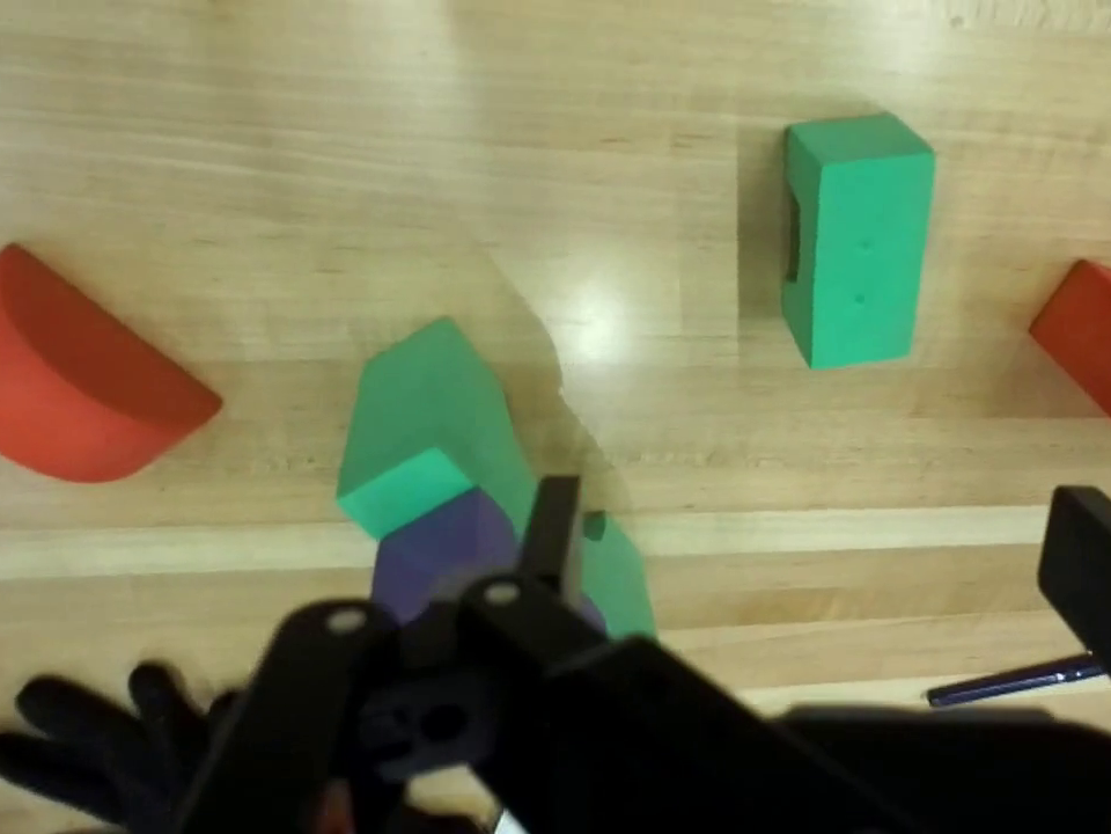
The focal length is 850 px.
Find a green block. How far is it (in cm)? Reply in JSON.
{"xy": [859, 160], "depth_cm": 25.3}
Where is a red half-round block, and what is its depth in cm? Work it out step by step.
Position in the image: (56, 386)
Opposite edges: (3, 455), (110, 315)
Size in pixels = √((110 - 3)² + (455 - 315)²) = 176 px
Real size ≈ 5.3 cm
Depth = focal length · real size / size in pixels = 850 · 5.3 / 176 = 25.6 cm
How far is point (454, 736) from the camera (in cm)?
11.4
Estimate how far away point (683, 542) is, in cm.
39.6
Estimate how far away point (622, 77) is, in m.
0.264
